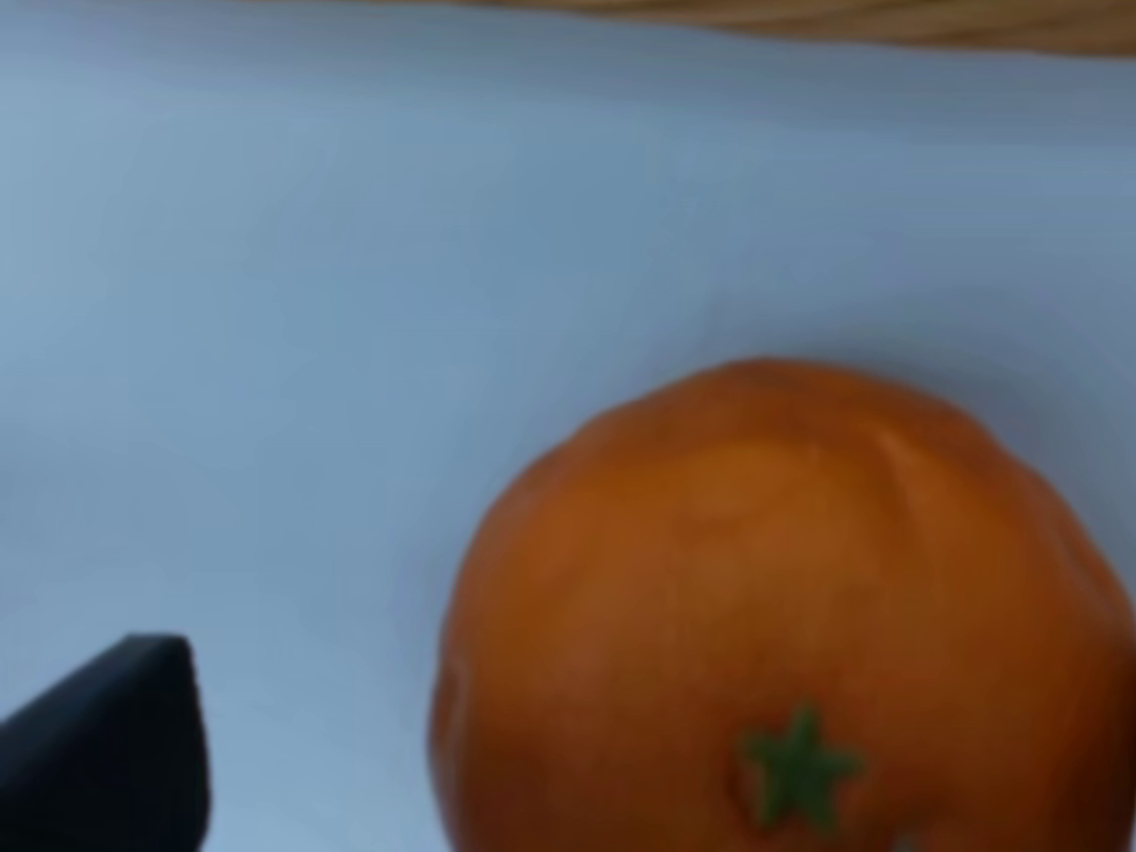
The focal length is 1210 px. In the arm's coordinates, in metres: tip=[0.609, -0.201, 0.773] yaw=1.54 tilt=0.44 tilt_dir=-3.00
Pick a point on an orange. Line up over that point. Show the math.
Orange: pixel (788, 591)
Where the gripper would land: (689, 687)
Error right in the image ~ 0.010 m
Error up in the image ~ 0.011 m
Image right, in the arm's axes = (cos(yaw), sin(yaw)) = (cos(1.54), sin(1.54)) = (0.031, 1.000)
Image up, in the arm's axes = (-sin(yaw), cos(yaw)) = (-1.000, 0.031)
Move = error right * image right + error up * image up = 0.010 * (0.031, 1.000) + 0.011 * (-1.000, 0.031) = (-0.011, 0.010) m
New position = tip + move = (0.609, -0.201) + (-0.011, 0.010) = (0.598, -0.191) m
Distance to move = sqrt((-0.011)**2 + 0.010**2) = 0.015 m
Lined up before the move (within 0.02 m)? 0.015 < 0.02, so yes
